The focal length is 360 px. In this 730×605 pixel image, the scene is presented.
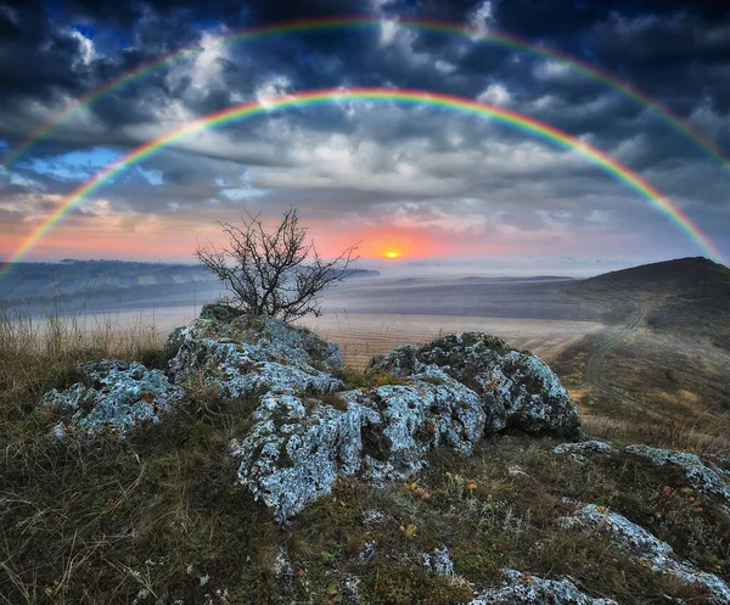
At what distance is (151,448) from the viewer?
4.53m

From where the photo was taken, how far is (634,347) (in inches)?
1642

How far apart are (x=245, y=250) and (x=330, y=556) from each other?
11.7 m

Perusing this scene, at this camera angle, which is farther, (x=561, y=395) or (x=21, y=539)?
(x=561, y=395)

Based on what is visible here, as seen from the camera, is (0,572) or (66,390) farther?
(66,390)

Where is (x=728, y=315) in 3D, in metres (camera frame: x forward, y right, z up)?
(61.09, 61.10, -2.25)

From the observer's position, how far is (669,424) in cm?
1117

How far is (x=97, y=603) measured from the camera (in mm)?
2914

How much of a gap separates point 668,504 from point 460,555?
338cm

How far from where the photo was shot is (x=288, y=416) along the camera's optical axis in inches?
189

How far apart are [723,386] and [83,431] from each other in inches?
1687

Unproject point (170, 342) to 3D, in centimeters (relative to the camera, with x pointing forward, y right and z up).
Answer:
(798, -426, -88)

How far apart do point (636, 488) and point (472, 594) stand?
141 inches

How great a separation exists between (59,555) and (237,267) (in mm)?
11109

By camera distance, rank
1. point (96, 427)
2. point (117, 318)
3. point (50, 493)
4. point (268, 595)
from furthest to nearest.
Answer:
point (117, 318), point (96, 427), point (50, 493), point (268, 595)

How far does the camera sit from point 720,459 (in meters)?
7.36

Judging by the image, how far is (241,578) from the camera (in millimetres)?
3158

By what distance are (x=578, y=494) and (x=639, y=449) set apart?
2030mm

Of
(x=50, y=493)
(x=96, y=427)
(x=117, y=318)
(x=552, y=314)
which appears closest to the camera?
(x=50, y=493)

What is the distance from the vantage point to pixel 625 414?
21.9 metres

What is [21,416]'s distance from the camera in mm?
4781

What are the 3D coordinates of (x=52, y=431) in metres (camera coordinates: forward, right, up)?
(4.54, -3.90, -1.61)

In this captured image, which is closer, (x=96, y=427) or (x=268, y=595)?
(x=268, y=595)
